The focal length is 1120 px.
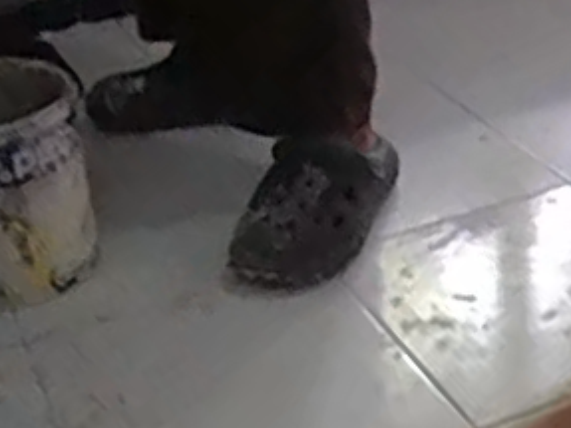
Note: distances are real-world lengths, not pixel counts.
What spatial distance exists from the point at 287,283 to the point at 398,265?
121 mm

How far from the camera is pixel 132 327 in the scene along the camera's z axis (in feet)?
3.357

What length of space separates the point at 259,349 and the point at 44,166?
280 millimetres

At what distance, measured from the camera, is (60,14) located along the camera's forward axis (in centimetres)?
190.9

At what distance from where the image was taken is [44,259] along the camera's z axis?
3.640 feet

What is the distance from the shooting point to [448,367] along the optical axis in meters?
0.984

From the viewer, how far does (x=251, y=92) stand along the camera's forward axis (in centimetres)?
159.4

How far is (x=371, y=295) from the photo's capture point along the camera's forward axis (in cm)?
110.7

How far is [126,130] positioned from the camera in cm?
146.2

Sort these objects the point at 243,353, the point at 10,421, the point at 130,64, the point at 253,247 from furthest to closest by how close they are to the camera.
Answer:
the point at 130,64
the point at 253,247
the point at 243,353
the point at 10,421

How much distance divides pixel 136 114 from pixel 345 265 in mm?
470

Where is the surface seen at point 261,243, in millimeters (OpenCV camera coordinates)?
(-24, 30, 1111)

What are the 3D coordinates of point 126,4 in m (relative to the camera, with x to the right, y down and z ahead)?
(-0.258, -0.338, 1.833)

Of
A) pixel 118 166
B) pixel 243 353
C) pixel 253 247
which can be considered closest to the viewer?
pixel 243 353

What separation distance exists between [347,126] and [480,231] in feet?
0.633

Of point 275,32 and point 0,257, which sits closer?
point 0,257

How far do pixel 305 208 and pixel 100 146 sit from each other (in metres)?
0.380

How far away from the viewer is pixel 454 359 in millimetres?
991

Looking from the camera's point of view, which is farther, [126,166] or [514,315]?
[126,166]

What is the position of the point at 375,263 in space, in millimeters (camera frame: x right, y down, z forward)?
(92, 51, 1143)

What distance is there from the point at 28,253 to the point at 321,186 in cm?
30.4

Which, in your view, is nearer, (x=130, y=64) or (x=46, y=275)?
(x=46, y=275)

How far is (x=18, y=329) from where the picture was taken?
1040 mm
